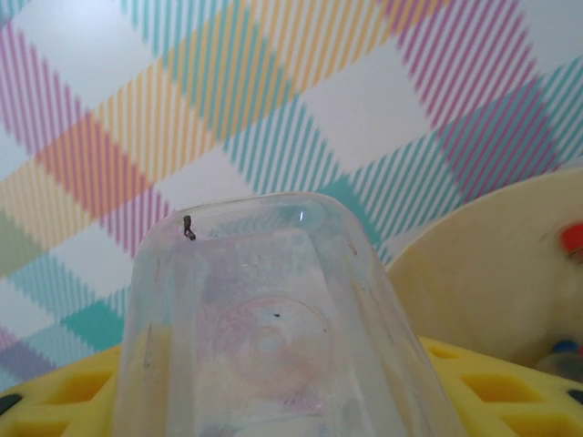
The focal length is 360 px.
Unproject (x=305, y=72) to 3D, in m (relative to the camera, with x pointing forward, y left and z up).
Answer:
(0.298, -0.015, 0.123)

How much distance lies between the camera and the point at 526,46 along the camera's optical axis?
27.7 centimetres

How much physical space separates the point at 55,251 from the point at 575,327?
1.776 ft

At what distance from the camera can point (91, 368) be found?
0.07 meters

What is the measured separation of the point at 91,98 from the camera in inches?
12.74

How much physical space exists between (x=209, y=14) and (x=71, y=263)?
1.081 ft

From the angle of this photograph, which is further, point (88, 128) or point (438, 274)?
point (88, 128)

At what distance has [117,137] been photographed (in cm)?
34.1

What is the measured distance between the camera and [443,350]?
78 mm

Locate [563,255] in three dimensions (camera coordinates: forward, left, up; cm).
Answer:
(28.5, -22.2, -2.9)

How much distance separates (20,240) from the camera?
0.42 meters

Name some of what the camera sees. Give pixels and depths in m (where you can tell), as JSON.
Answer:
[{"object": "checked wall", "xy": [182, 109], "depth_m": 0.323}, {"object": "clear bottle", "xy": [273, 328]}]

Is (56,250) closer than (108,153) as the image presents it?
No

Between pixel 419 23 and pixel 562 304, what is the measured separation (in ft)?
0.86

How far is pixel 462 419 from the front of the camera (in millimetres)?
57

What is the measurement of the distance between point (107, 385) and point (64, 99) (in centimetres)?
34.2

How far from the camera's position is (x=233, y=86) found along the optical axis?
1.011ft

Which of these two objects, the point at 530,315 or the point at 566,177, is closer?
the point at 566,177
